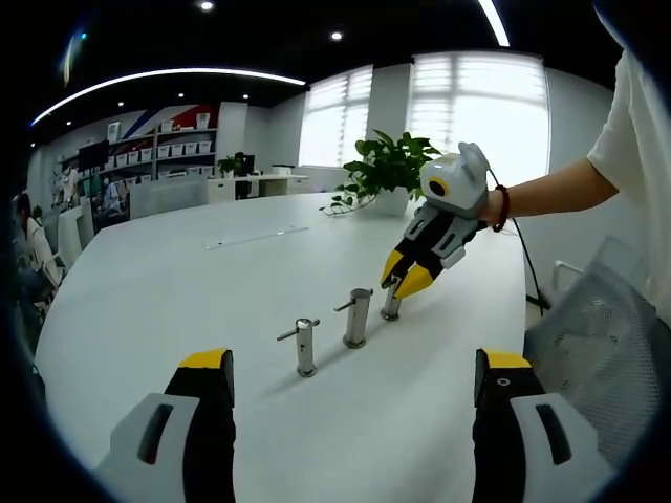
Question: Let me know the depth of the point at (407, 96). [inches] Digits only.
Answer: 87.1

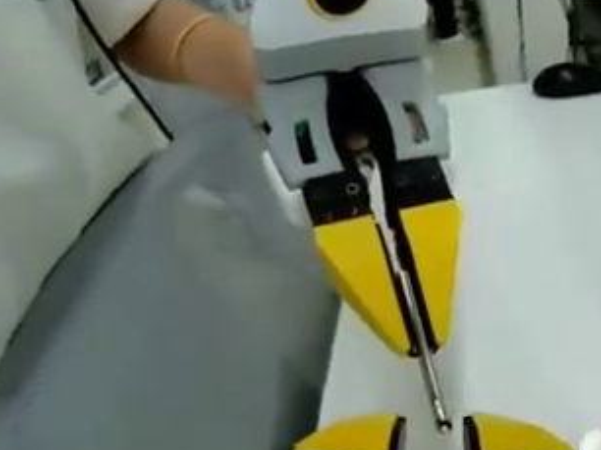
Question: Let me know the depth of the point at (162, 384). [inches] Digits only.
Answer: 9.8

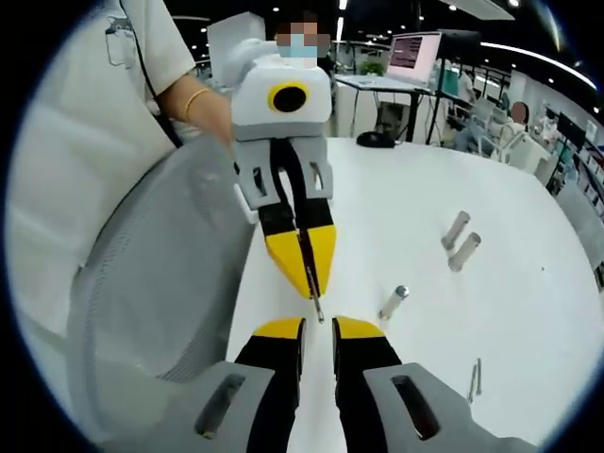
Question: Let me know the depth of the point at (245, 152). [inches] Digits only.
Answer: 5.5

